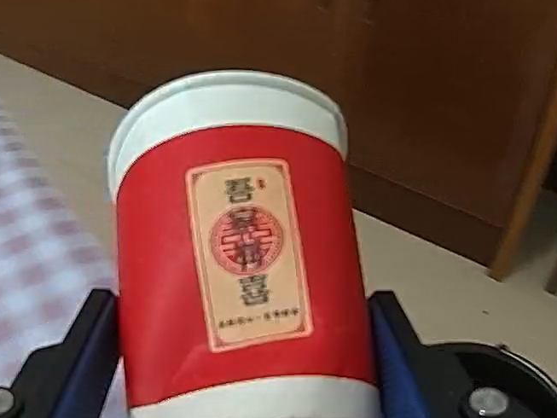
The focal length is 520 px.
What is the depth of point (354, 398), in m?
0.086
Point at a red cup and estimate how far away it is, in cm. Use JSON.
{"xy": [246, 334], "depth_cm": 8.9}
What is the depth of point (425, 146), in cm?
90.9
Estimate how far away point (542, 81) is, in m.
0.720
